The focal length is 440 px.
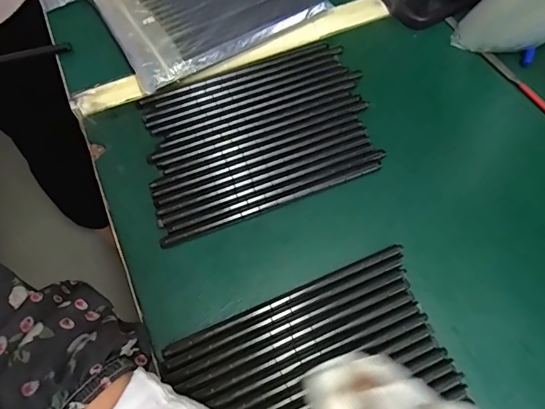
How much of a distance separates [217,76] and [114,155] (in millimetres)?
112

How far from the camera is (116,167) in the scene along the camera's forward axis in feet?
1.122

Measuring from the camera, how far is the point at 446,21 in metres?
0.414

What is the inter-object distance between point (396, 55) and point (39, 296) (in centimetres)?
35.1

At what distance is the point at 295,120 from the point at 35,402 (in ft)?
0.844

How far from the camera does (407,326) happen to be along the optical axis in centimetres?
28.3

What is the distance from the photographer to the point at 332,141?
349mm

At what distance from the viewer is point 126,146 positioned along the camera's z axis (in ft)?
1.150

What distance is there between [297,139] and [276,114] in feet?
0.096

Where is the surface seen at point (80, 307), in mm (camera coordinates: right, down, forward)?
(-111, 59, 251)

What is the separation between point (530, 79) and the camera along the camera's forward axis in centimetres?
42.3

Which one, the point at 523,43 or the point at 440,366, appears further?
the point at 523,43

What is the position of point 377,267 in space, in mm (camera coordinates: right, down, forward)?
(72, 43, 301)

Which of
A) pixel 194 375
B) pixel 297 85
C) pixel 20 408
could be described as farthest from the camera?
pixel 297 85

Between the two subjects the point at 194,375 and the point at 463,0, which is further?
the point at 463,0

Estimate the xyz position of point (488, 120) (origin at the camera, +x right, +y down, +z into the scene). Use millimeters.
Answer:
(212, -83, 430)

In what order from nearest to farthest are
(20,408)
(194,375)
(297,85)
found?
(20,408) < (194,375) < (297,85)

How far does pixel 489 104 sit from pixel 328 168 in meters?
0.200

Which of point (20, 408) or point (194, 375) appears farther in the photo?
point (194, 375)

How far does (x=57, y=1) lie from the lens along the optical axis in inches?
16.84

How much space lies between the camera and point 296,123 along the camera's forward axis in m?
0.356

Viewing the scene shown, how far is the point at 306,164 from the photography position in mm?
339

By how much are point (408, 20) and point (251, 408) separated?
353 mm
